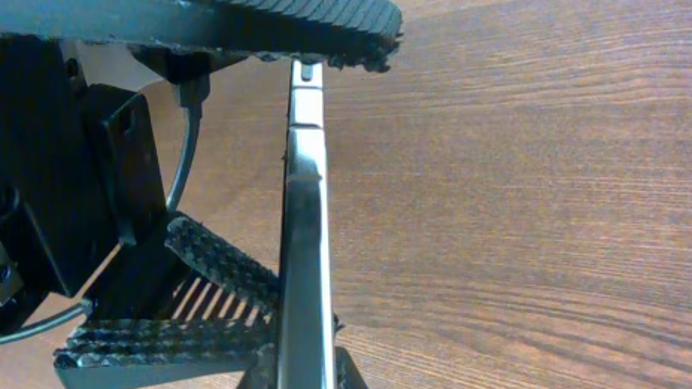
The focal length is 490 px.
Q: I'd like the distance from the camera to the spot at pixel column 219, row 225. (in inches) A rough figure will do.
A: Around 18 inches.
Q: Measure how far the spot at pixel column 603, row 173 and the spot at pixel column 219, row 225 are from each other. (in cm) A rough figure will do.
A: I get 32 centimetres.
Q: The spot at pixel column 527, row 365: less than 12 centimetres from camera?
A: no
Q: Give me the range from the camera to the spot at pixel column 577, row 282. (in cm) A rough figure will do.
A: Roughly 28 centimetres.
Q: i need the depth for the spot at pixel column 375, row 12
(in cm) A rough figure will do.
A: I'd estimate 8 centimetres.
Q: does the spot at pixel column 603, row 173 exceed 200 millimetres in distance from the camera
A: yes
